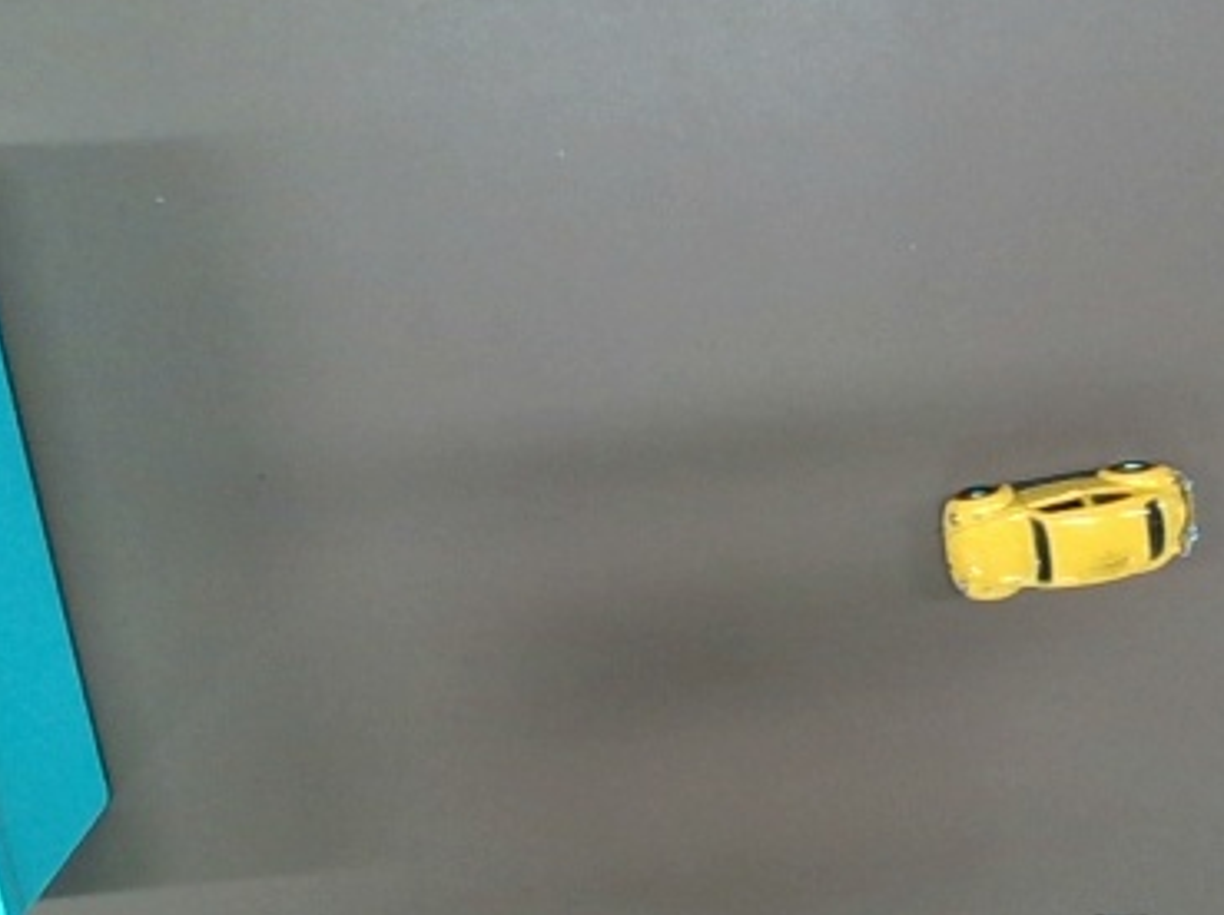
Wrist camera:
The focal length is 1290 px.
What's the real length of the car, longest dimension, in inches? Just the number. 4.2
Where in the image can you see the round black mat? Round black mat not visible.
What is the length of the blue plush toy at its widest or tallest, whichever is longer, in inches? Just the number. Not in this picture.
